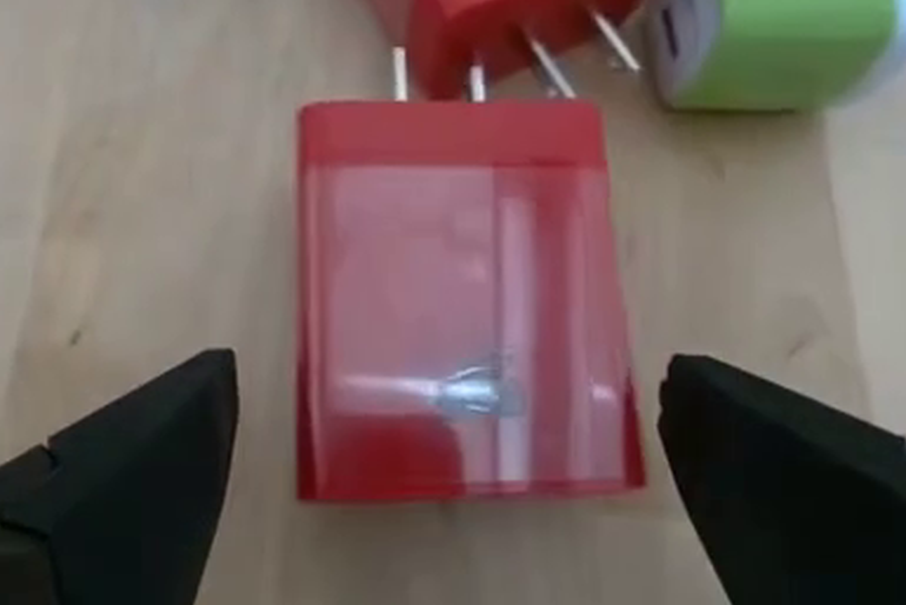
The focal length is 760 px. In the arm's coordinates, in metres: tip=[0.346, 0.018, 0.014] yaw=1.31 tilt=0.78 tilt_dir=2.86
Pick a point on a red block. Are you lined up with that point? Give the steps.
Red block: pixel (471, 300)
Where the gripper would land, going straight down: (445, 379)
Gap right in the picture ~ 0.002 m
Gap up in the picture ~ 0.006 m
Picture right, in the arm's axes = (cos(yaw), sin(yaw)) = (cos(1.31), sin(1.31)) = (0.258, 0.966)
Picture up, in the arm's axes = (-sin(yaw), cos(yaw)) = (-0.966, 0.258)
Move = gap right * picture right + gap up * picture up = 0.002 * (0.258, 0.966) + 0.006 * (-0.966, 0.258) = (-0.005, 0.003) m
New position = tip + move = (0.346, 0.018) + (-0.005, 0.003) = (0.341, 0.021) m
Length of the move = sqrt((-0.005)**2 + 0.003**2) = 0.006 m
Lined up (within 0.02 m)? 0.006 < 0.02, so yes
